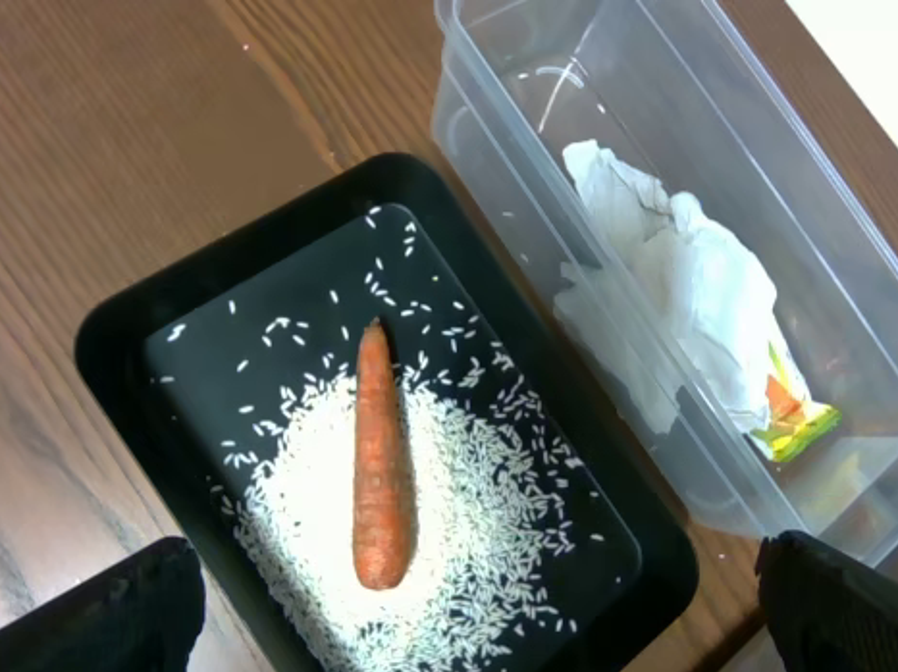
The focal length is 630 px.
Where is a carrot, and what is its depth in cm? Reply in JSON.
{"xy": [380, 480], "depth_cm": 29.2}
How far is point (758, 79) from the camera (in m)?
0.310
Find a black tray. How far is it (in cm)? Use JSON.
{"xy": [170, 386], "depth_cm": 30.4}
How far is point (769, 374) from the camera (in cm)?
37.1
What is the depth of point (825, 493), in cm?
32.5
